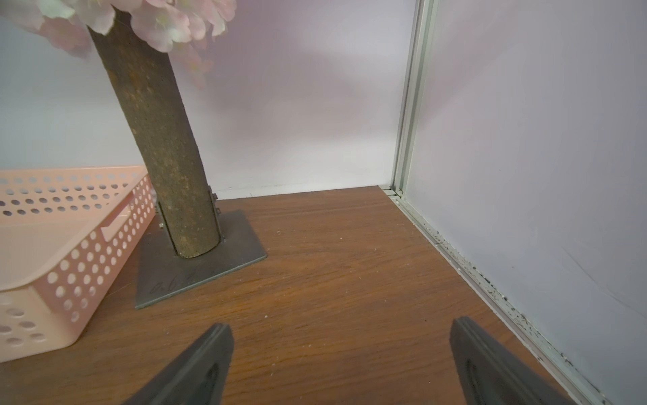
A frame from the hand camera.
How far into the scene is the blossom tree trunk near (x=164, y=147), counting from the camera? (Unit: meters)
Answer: 0.242 meters
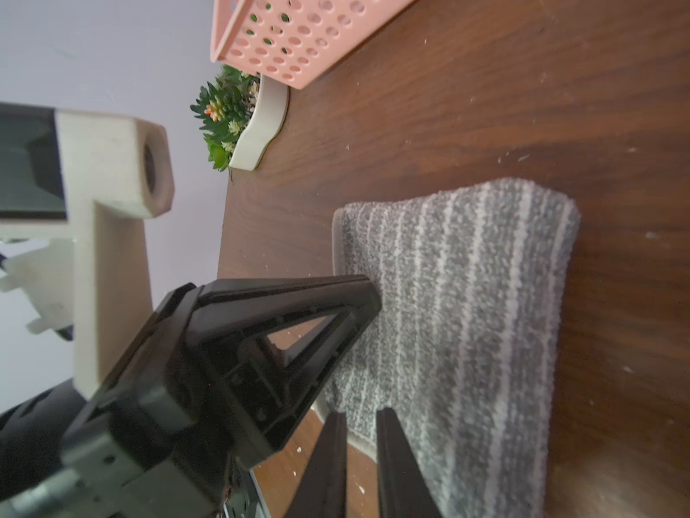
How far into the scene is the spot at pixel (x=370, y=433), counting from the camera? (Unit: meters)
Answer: 0.158 meters
